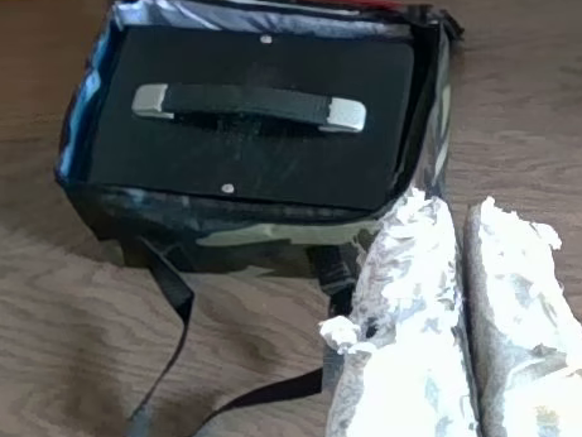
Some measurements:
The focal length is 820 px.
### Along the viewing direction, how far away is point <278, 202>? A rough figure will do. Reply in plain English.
Looking through the camera, point <278, 202> is about 65 cm away.

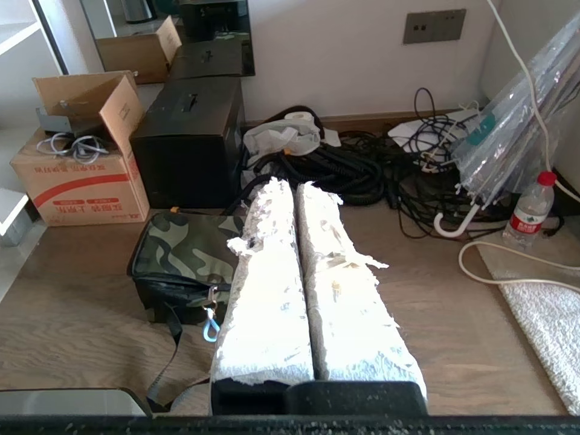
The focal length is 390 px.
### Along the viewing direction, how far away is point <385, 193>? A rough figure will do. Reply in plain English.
Looking through the camera, point <385, 193> is about 120 cm away.

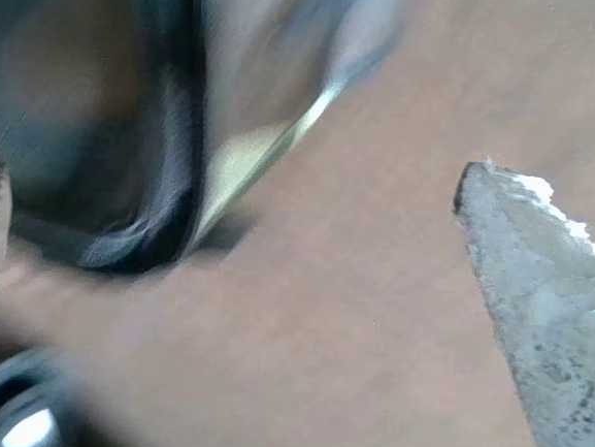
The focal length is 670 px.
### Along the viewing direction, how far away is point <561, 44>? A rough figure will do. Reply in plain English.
Looking through the camera, point <561, 44> is about 28 cm away.

